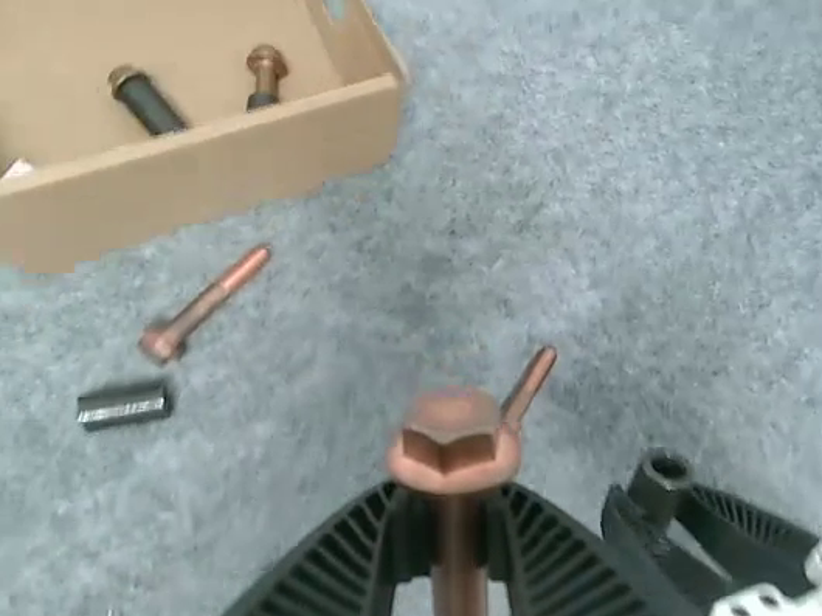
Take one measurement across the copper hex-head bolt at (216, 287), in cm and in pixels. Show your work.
Actual size ~ 6.2 cm
Edge pixels: (148, 356), (259, 245)
Size in the image = sqrt((259 - 148)**2 + (356 - 245)**2) = 157 px
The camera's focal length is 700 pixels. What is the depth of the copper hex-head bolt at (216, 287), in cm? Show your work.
Distance from the camera = focal length * actual size / size in the image = 700 * 6.2 / 157 = 27.6 cm
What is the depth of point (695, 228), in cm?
35.9
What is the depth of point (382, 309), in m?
0.31
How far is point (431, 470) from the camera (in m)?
0.12
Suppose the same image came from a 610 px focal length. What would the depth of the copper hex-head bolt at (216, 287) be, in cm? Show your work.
Distance from the camera = focal length * actual size / size in the image = 610 * 6.2 / 157 = 24.1 cm
